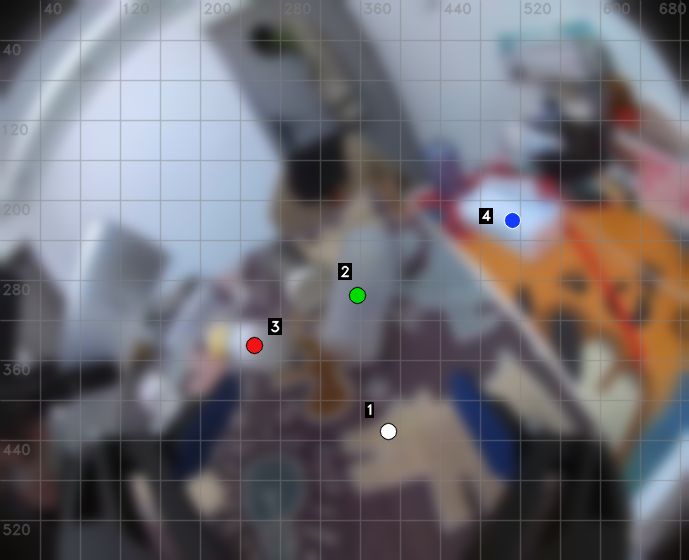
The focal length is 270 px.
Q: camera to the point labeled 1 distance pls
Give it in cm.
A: Approx. 21.1cm.
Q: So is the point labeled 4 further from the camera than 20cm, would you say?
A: Yep.
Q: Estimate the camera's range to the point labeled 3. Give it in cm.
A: Approx. 29.9cm.
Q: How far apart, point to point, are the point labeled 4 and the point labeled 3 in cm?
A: Approx. 34.7cm.
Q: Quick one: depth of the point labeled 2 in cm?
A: Approx. 28.5cm.
